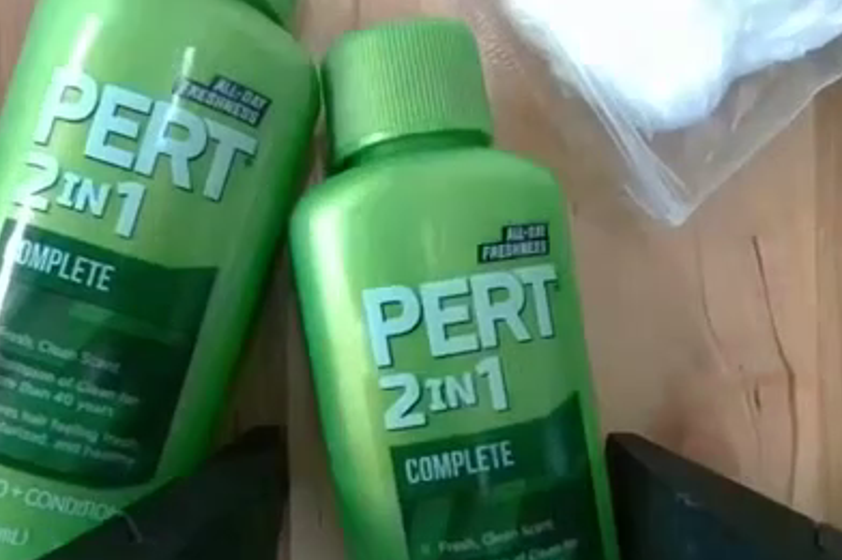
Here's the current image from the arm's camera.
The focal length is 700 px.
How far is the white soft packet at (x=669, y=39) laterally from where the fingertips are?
29 mm right
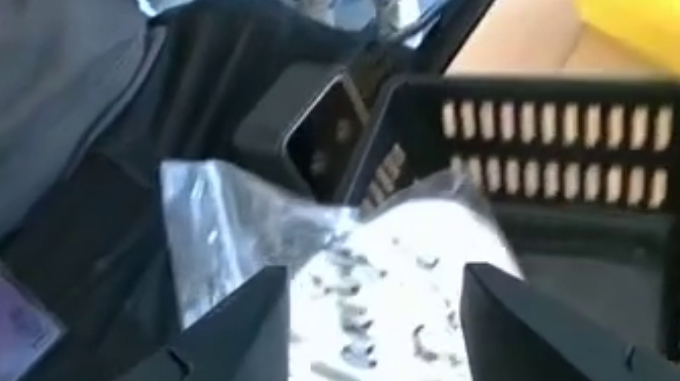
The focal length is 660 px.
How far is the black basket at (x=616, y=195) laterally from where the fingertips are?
89 mm right
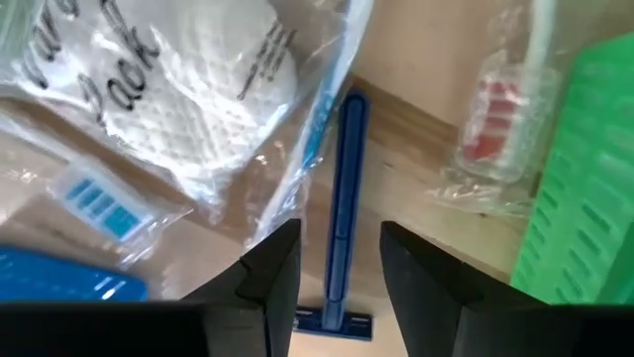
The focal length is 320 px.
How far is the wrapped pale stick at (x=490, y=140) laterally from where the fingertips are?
51 mm right
